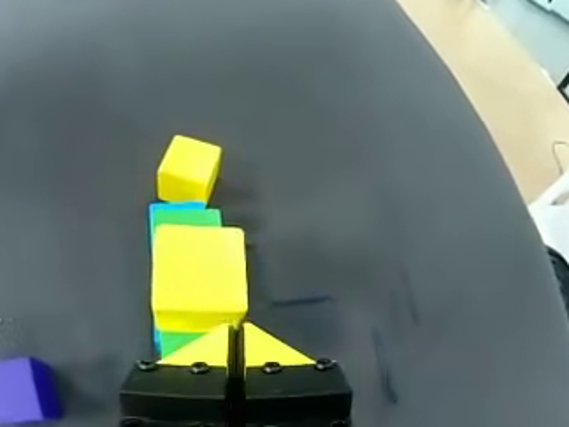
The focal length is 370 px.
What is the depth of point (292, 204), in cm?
24.5
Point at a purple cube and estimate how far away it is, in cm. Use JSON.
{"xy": [18, 385], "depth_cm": 12.6}
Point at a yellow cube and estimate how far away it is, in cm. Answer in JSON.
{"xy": [187, 174], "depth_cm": 20.8}
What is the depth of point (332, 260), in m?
0.23
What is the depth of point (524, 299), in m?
0.23
